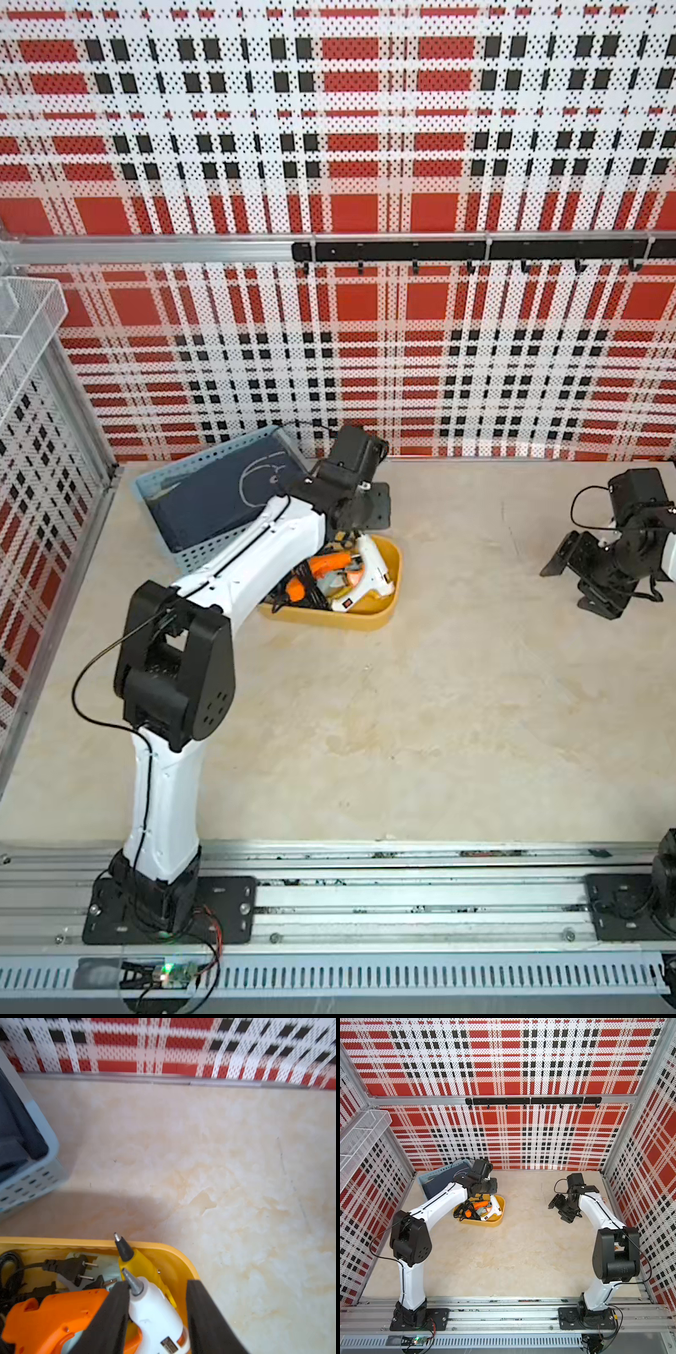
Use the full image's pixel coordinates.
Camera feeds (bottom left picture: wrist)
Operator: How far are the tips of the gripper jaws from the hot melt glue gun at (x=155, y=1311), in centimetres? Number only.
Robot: 5.9
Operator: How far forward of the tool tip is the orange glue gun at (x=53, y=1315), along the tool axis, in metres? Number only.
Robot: 0.035
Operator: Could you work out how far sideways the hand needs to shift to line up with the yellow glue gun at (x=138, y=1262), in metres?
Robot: left by 0.016
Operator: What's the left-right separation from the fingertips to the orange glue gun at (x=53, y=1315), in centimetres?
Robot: left by 8.8
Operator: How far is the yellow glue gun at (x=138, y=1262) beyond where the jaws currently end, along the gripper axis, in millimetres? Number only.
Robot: 57
